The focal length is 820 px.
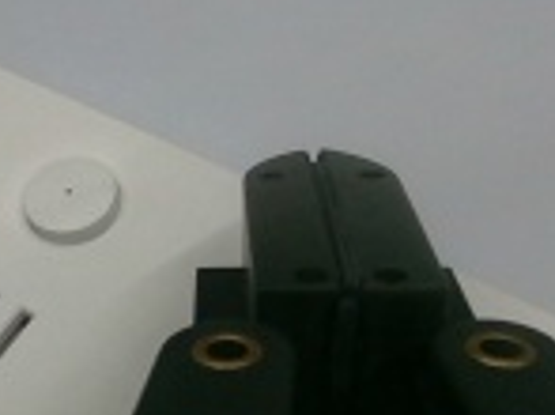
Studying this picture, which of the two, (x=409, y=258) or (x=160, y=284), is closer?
(x=409, y=258)

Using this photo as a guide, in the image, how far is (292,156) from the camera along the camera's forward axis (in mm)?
112

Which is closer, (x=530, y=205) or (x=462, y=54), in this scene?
(x=530, y=205)

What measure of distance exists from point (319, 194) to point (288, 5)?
4.06 inches

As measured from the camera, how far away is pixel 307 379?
0.083m

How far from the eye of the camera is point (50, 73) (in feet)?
0.603

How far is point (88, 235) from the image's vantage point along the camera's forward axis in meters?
0.119

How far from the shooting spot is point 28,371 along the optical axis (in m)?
0.107

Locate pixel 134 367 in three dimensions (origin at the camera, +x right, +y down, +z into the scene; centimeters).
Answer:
(-1.9, 2.1, 10.7)

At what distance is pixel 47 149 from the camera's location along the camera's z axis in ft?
0.427

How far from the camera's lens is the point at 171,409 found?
0.067m

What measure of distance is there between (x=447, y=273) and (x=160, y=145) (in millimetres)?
55

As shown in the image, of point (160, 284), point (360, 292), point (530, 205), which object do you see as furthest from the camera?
point (530, 205)

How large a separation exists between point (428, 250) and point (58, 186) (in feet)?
0.198

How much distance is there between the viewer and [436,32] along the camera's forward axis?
18.8 cm

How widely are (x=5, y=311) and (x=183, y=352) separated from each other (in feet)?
0.159

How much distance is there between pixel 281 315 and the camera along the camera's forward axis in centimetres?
8.2

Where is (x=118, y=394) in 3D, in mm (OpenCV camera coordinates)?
(-21, 24, 105)

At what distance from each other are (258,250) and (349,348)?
0.015 metres

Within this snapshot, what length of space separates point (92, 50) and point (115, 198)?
77 mm

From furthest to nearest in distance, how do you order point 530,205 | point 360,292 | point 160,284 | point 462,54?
1. point 462,54
2. point 530,205
3. point 160,284
4. point 360,292

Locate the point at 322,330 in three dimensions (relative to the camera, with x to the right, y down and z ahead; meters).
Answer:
(0.005, 0.012, 0.082)
